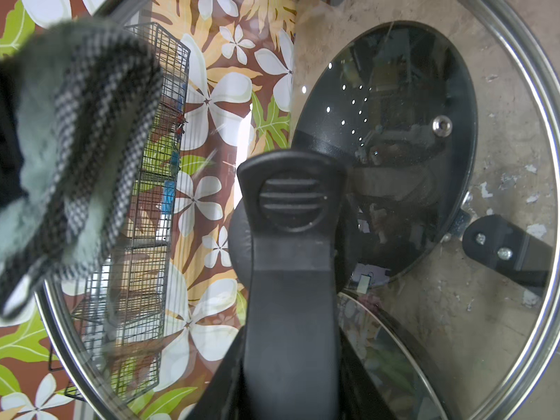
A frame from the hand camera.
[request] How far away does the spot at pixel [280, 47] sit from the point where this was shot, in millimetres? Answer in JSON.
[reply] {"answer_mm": 692}
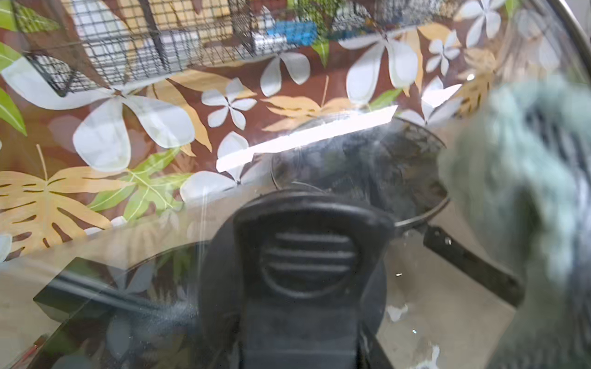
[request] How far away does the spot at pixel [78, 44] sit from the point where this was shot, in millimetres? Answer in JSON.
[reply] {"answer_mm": 435}
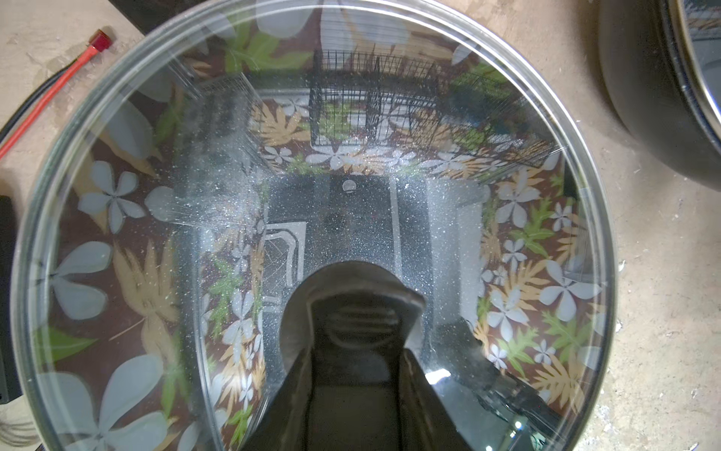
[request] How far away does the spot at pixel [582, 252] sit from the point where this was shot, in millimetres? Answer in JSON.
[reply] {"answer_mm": 151}
